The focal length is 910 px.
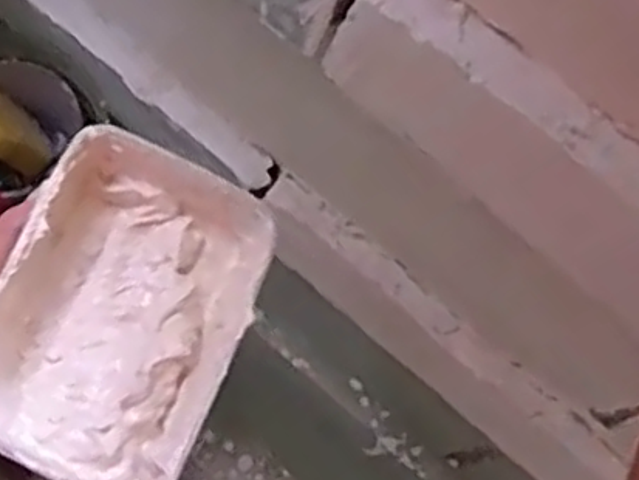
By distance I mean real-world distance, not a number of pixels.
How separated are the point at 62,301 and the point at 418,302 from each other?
0.403 m

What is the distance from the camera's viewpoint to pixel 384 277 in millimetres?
799

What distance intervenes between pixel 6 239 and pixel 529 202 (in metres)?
0.325

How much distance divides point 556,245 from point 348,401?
483 mm

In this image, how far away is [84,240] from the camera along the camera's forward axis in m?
0.466

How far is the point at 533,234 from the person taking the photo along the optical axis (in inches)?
24.13

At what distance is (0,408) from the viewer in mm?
413

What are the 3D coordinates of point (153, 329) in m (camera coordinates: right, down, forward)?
(-0.084, 0.045, 0.450)

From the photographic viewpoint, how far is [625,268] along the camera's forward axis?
2.053 ft

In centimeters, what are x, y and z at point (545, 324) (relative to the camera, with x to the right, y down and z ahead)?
(16.9, 6.9, 77.3)

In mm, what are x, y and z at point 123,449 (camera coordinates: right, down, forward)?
(-94, 100, 420)

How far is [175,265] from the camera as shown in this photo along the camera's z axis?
18.43 inches

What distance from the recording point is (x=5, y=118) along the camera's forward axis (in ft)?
2.662

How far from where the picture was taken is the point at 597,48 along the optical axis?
0.551 meters

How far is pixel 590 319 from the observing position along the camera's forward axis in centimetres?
76.8
